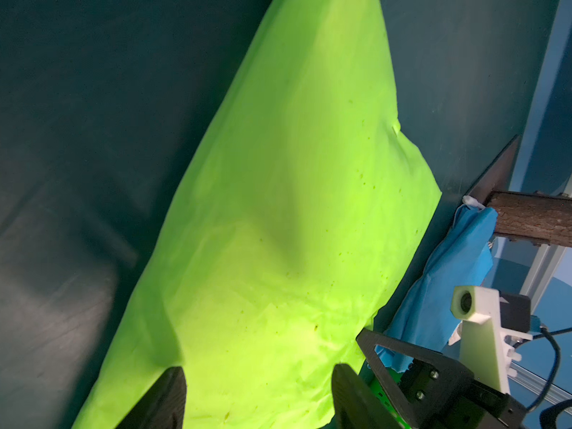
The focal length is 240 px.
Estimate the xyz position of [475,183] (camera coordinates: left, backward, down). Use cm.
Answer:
(-24.7, -34.7, -3.8)

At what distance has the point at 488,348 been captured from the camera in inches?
7.85

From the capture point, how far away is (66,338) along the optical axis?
0.093 meters

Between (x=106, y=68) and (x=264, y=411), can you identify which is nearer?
(x=106, y=68)

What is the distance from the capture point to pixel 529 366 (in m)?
0.718

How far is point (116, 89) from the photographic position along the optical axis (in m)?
0.081

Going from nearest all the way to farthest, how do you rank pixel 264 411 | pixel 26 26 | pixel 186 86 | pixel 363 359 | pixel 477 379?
pixel 26 26
pixel 186 86
pixel 264 411
pixel 477 379
pixel 363 359

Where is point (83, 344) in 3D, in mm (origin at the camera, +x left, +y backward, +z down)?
(92, -98, 55)

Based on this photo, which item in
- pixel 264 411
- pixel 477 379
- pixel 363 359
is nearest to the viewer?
pixel 264 411

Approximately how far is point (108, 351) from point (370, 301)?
20.0 centimetres

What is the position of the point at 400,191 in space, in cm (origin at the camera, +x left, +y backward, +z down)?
(-8.6, -19.3, -1.6)

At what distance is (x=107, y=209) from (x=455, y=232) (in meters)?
0.372

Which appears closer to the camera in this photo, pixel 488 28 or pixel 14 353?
pixel 14 353

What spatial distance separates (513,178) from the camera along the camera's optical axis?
472mm

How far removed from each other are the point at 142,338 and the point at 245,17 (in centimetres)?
13.8

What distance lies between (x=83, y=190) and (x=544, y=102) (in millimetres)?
569

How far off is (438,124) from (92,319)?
0.287m

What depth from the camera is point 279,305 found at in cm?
13.4

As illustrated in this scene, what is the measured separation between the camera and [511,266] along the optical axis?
59.3 centimetres

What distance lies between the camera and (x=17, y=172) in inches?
2.77

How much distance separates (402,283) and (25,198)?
33.5 centimetres

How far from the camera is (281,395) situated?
0.167 meters

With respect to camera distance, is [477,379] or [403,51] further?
[477,379]
